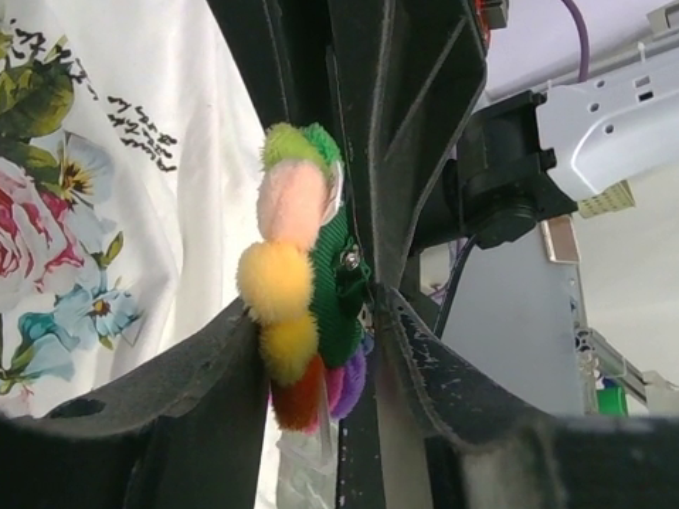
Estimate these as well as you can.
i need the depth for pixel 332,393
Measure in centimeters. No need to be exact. ~14 cm
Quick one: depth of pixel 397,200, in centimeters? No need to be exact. ~16 cm
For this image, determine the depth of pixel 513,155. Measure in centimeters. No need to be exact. ~40 cm
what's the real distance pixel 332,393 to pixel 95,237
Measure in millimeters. ~181 mm
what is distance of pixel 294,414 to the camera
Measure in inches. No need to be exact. ~5 in
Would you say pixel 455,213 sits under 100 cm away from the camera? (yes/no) Yes
